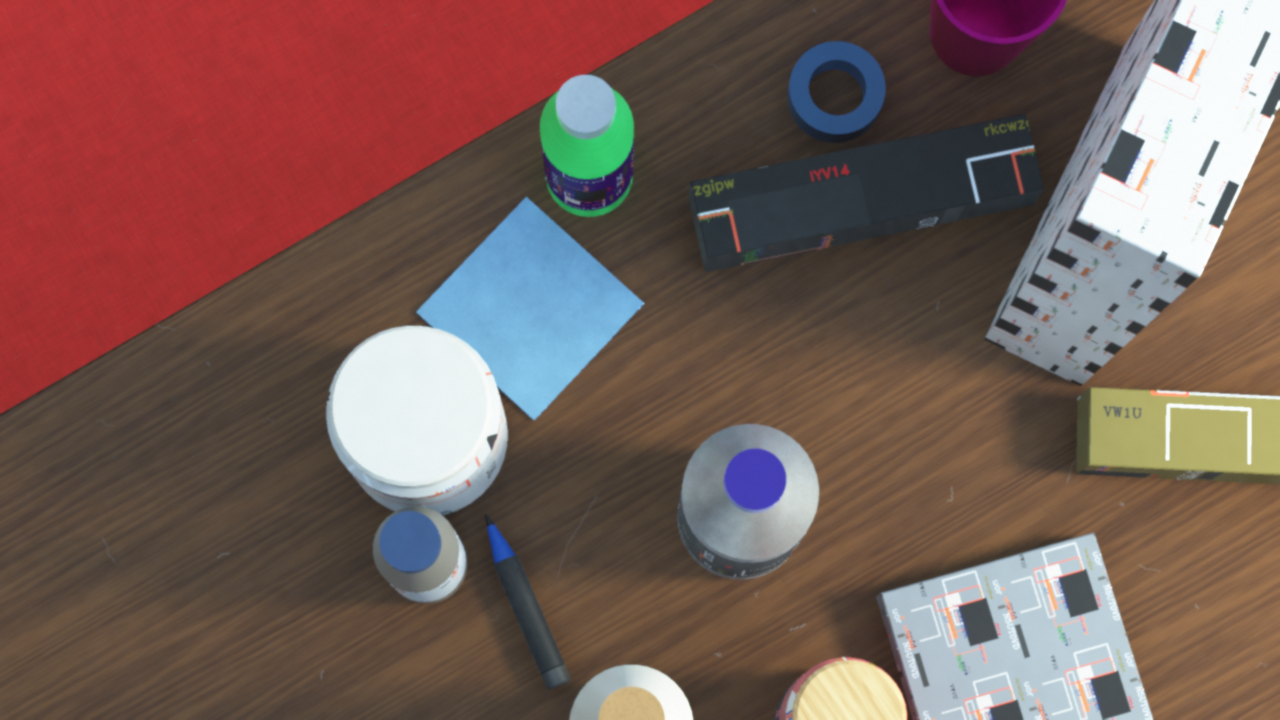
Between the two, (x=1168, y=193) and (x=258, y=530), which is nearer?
(x=1168, y=193)

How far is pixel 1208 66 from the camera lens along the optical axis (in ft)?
3.67

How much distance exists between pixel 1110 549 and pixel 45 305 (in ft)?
3.90

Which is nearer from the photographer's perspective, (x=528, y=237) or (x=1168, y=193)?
(x=1168, y=193)

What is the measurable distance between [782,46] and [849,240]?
4.69 inches

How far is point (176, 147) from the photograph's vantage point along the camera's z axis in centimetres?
228.0

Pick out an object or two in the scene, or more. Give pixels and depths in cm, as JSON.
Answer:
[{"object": "bottle", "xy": [587, 146], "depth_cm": 128.7}]

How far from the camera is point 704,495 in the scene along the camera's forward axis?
1.25 m

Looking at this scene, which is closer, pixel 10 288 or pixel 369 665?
pixel 369 665

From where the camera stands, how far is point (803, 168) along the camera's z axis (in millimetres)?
1370

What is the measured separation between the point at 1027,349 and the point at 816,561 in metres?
0.16

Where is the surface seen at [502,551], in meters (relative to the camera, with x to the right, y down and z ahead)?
(-0.074, 0.103, 1.358)

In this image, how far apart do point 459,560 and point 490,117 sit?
103.2 centimetres

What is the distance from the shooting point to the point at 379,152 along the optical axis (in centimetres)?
228.1

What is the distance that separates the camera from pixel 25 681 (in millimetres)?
1356

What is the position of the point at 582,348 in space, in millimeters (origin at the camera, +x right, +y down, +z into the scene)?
(-32, -6, 1387)

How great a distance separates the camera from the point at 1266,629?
1366mm

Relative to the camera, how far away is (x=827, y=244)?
4.570ft
